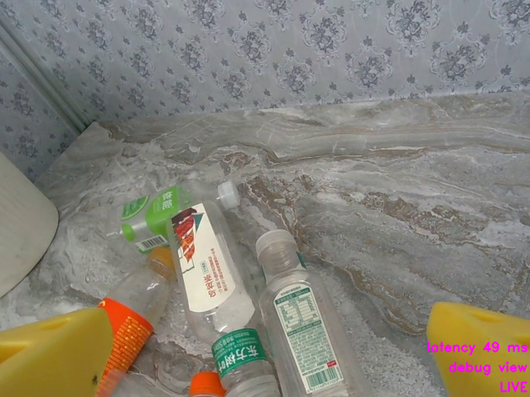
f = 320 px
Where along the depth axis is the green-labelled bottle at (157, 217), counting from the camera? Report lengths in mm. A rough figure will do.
roughly 369 millimeters

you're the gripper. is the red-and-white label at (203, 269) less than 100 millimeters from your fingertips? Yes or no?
no

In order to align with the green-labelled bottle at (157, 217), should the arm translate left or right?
left

